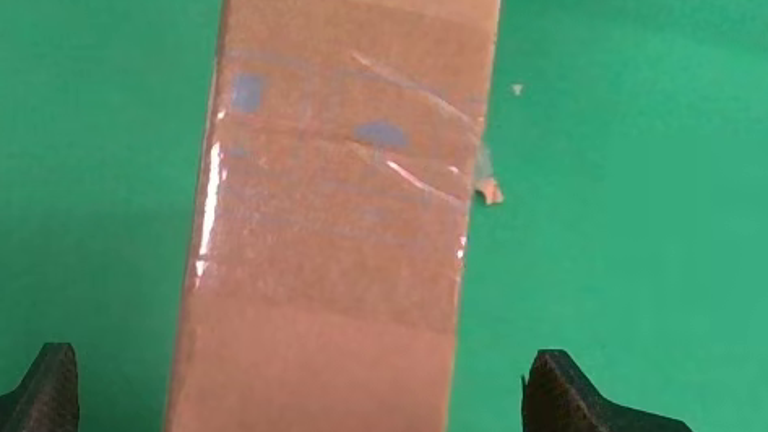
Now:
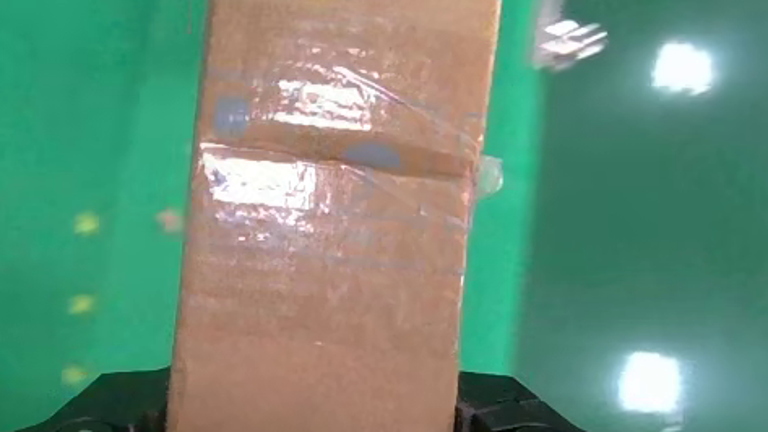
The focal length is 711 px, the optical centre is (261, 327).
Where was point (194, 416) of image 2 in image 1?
moved
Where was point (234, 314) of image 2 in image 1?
moved
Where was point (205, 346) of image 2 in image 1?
moved
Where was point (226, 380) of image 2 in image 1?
moved
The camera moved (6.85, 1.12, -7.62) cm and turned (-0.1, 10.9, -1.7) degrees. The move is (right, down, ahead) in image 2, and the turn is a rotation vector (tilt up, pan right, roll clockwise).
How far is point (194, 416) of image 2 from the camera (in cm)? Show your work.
Same point in image 1: it moved, so can't triangulate
Depth by eye ≈ 12.1 cm
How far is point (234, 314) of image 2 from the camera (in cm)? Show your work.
Same point in image 1: it moved, so can't triangulate
Depth by eye ≈ 12.1 cm
